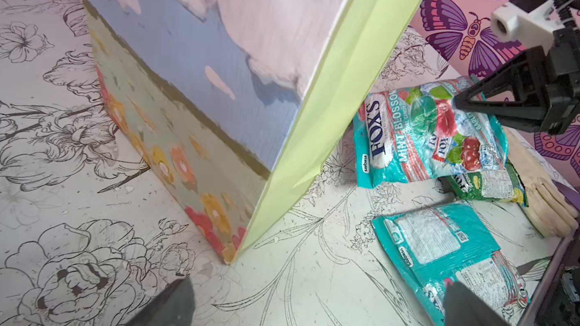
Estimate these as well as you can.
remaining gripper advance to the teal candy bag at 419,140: 22.9 centimetres.
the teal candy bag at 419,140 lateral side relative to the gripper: Right.
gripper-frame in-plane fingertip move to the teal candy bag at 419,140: Right: 11.8 centimetres, then down: 6.0 centimetres.
